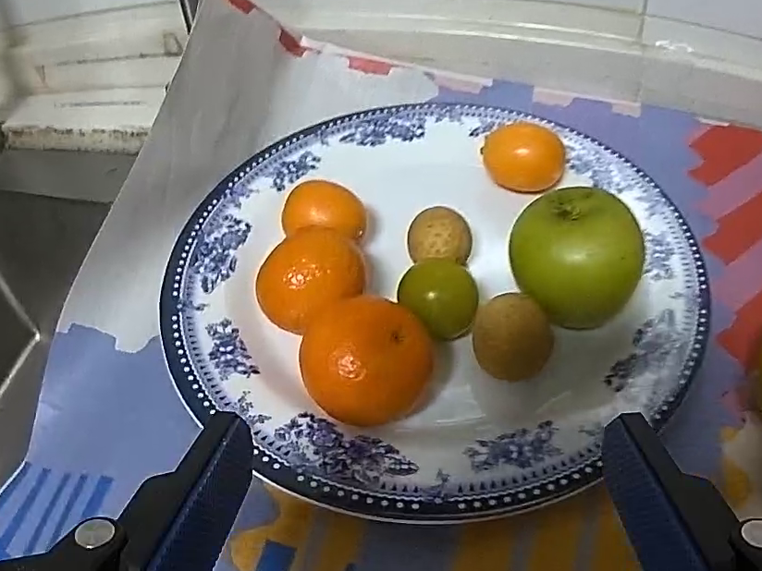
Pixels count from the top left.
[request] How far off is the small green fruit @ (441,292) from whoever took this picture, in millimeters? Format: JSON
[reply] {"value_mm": 192}
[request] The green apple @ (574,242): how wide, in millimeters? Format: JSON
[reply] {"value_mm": 47}
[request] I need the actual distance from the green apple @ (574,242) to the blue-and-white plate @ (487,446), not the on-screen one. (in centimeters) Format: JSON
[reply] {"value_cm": 7.0}
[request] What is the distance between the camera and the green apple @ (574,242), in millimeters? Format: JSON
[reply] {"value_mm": 179}
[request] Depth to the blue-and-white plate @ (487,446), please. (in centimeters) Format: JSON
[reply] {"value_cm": 16.7}
